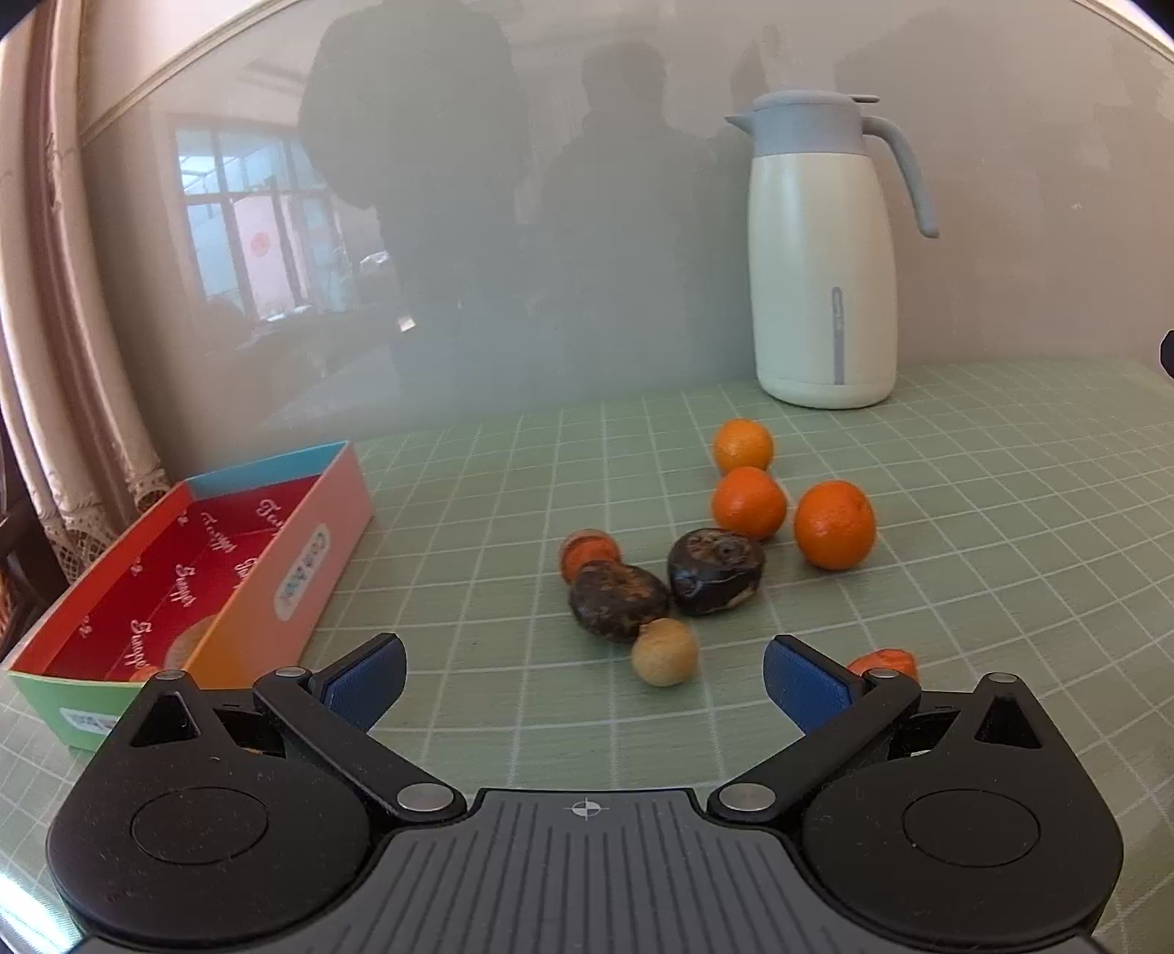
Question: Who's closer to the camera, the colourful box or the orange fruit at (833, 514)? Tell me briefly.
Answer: Should be the orange fruit.

